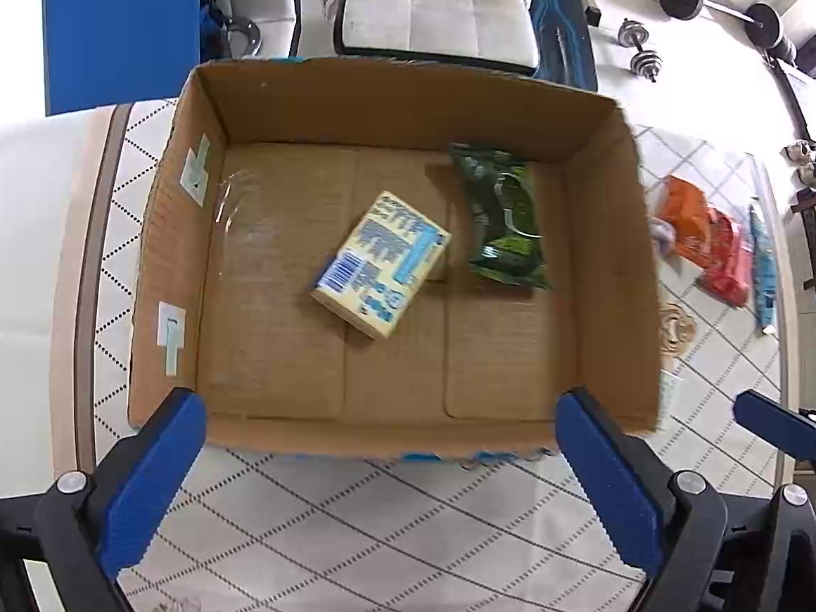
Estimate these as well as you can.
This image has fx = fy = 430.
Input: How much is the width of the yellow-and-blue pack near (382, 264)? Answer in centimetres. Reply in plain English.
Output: A grasp on the yellow-and-blue pack near (382, 264) requires a jaw opening of about 6.3 cm.
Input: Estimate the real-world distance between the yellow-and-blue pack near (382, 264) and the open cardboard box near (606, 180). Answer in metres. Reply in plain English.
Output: Taking depth into account, the yellow-and-blue pack near (382, 264) and the open cardboard box near (606, 180) are 0.198 m apart.
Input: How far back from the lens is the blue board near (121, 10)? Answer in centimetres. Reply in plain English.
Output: The camera is separated from the blue board near (121, 10) by 54.1 cm.
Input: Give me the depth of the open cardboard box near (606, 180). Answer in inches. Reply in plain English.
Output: The distance from the camera to the open cardboard box near (606, 180) is 12.4 in.
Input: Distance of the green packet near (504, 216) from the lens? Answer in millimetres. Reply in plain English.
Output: The depth of the green packet near (504, 216) is 315 mm.
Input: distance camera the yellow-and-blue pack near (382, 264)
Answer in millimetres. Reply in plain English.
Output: From where the picture was taken, the yellow-and-blue pack near (382, 264) is about 309 mm away.
